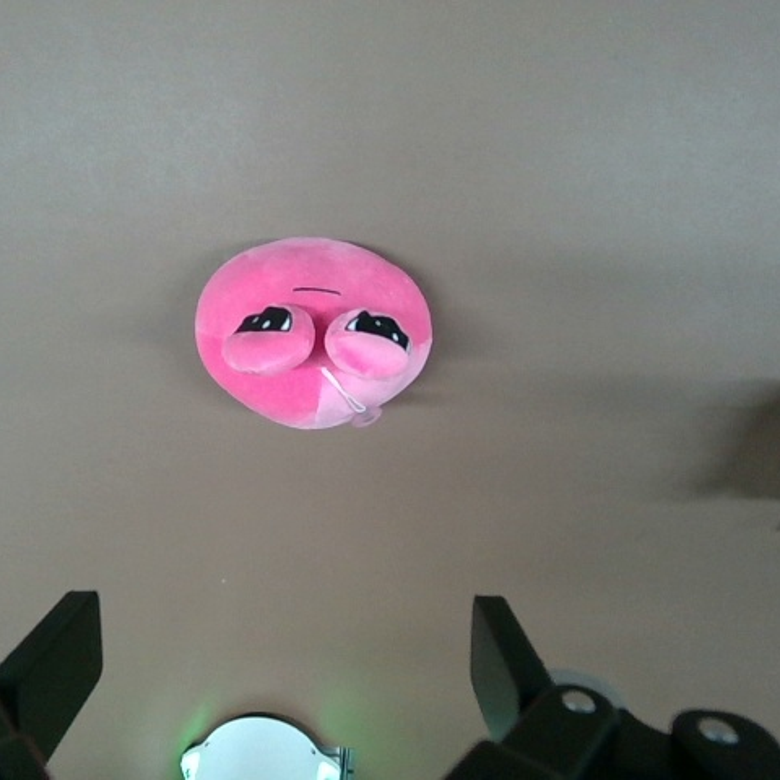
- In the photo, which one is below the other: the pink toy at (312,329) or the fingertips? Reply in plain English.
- In the photo, the fingertips are below the pink toy at (312,329).
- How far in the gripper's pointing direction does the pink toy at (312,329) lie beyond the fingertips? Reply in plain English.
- Ignoring sideways offset, the pink toy at (312,329) is ahead of the fingertips along the tool axis by 10.3 inches.
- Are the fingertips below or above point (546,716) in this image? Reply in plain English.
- The fingertips appear above point (546,716) in the image.
